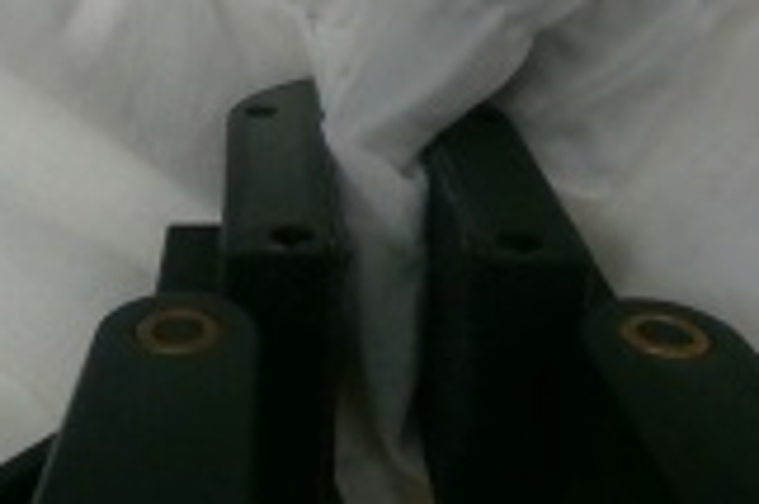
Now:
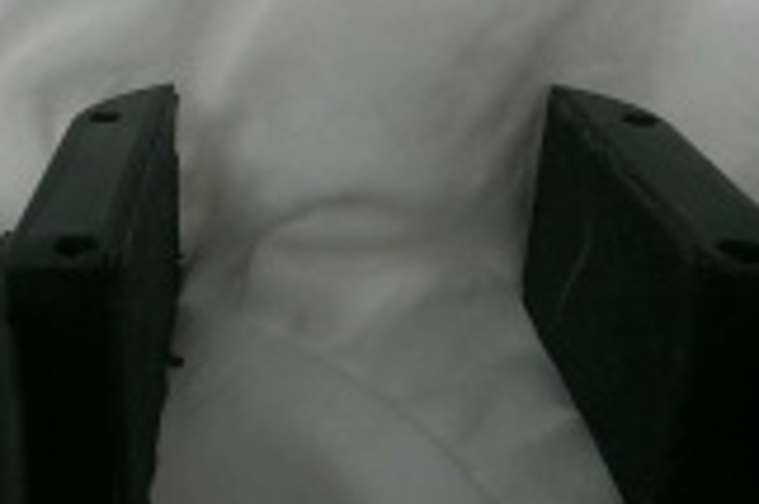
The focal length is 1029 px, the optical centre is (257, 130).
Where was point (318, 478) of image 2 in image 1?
out of view
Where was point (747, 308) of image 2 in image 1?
on the gripper
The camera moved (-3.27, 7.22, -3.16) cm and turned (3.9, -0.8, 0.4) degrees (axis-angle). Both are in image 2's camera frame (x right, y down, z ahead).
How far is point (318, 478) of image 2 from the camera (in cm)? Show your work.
Same point in image 1: out of view, so can't triangulate
Depth by eye ≈ 10.2 cm
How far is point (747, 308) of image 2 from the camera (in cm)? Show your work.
Same point in image 1: it moves with the camera, so can't triangulate
Depth by eye ≈ 7.1 cm
